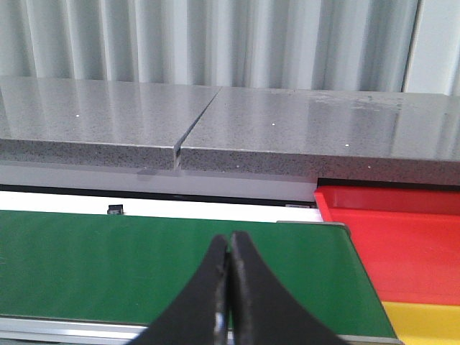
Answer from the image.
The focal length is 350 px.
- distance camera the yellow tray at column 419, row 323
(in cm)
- 33.2 centimeters
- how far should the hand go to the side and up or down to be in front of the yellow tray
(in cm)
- right: 17.4 centimeters; down: 18.4 centimeters
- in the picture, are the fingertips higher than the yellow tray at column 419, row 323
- yes
